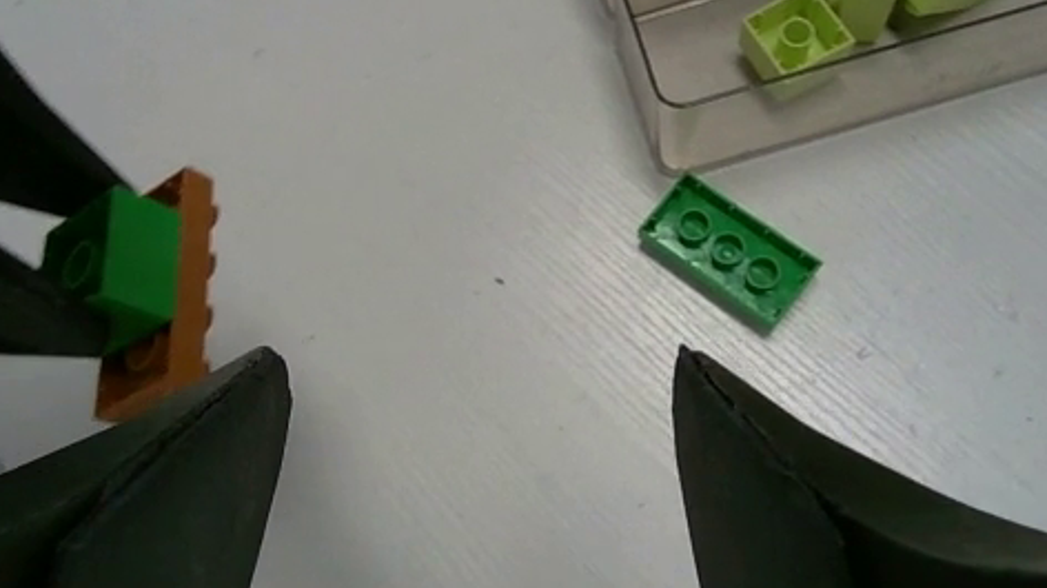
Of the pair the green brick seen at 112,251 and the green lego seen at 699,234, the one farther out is the green lego.
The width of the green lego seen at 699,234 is 3 centimetres.
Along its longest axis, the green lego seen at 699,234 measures 6 centimetres.
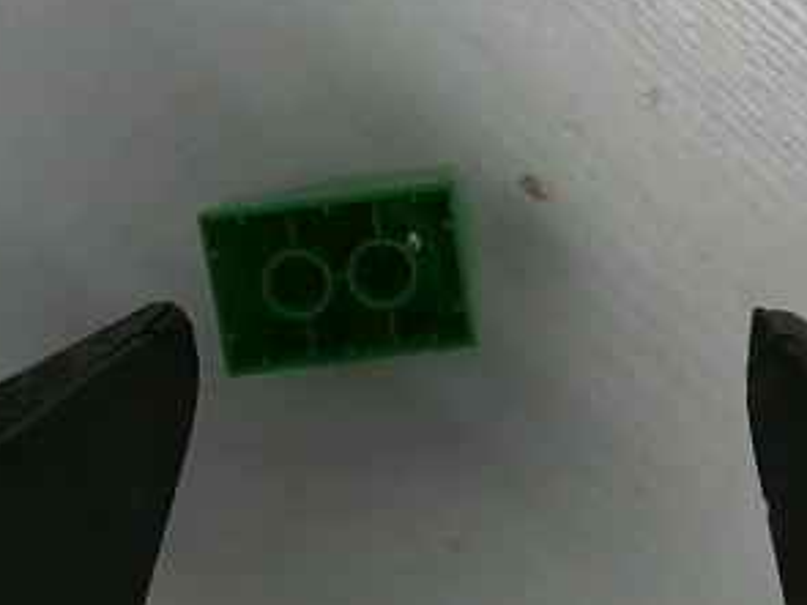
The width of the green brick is 3 centimetres.
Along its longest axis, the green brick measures 5 centimetres.
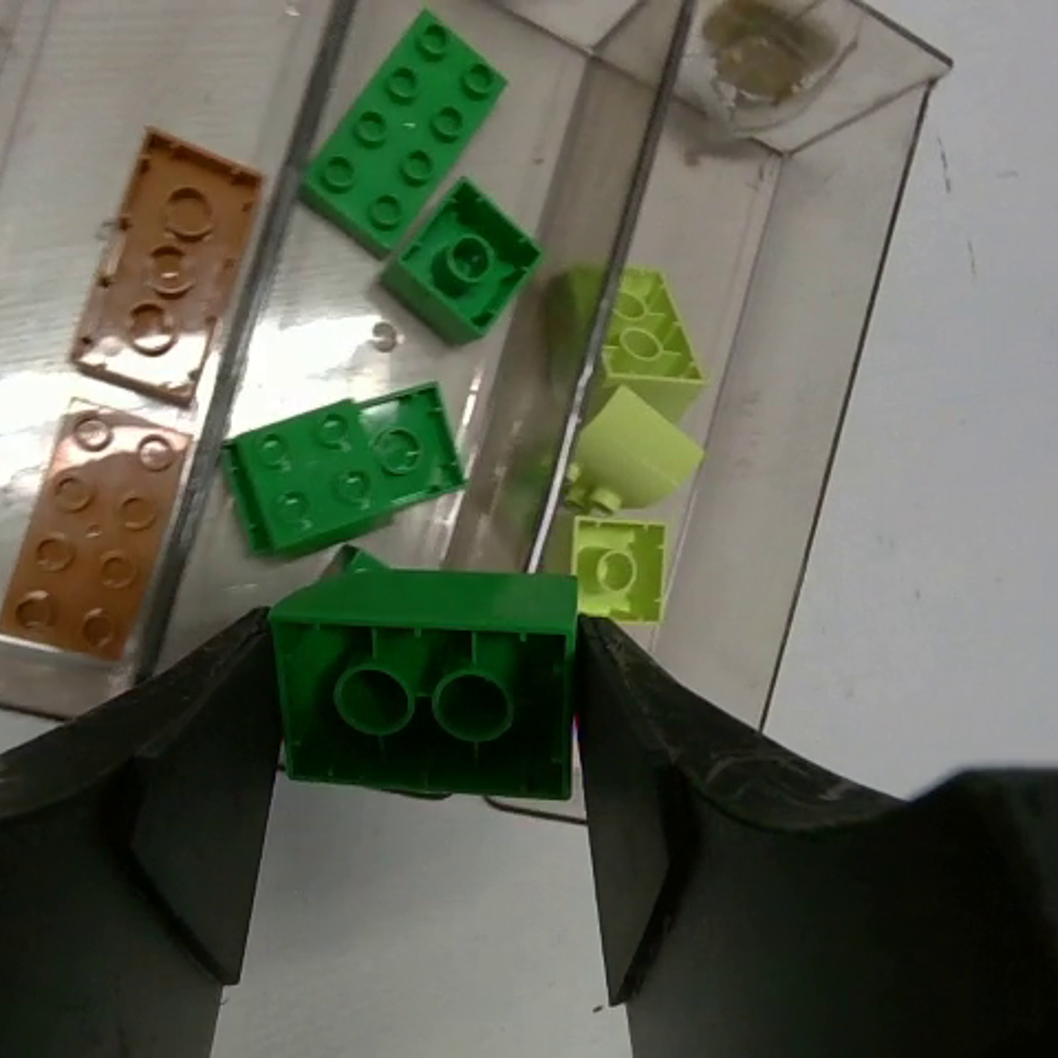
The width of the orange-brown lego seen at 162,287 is 3 centimetres.
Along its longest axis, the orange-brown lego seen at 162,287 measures 6 centimetres.
